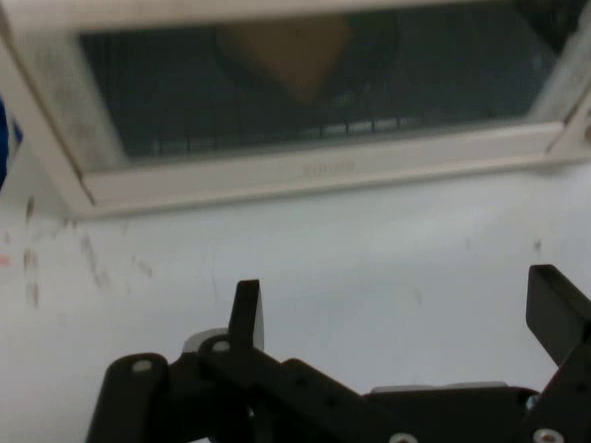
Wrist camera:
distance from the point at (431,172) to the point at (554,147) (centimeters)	10.6
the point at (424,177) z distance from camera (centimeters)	53.6
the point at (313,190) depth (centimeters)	52.7
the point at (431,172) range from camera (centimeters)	52.8
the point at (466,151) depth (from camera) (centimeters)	51.7
